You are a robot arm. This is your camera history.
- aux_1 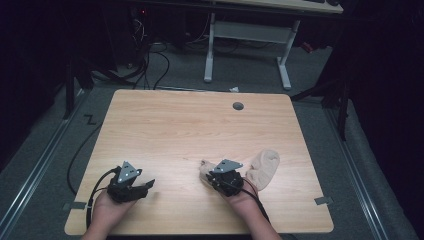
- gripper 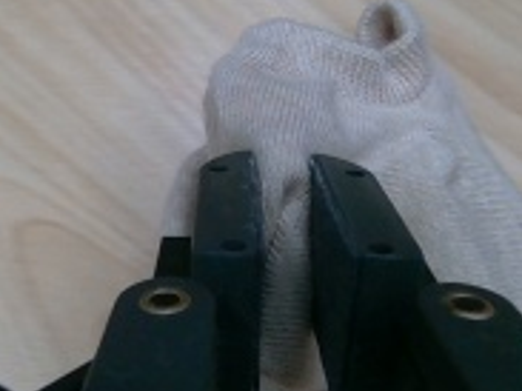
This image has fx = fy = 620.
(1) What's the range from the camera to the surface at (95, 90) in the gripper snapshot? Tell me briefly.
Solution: 6.1 in from the camera.
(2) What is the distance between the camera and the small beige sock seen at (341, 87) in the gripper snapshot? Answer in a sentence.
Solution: The small beige sock seen at (341, 87) in the gripper snapshot sits about 4.7 in away.
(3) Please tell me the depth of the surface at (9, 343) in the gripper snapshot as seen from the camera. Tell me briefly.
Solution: 4.8 in, roughly.
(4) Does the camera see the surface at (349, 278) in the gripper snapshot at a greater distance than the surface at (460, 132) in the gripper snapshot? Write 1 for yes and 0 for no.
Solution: 0
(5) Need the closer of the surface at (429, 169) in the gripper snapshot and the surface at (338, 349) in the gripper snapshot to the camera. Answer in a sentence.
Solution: The surface at (338, 349) in the gripper snapshot is nearer the lens.
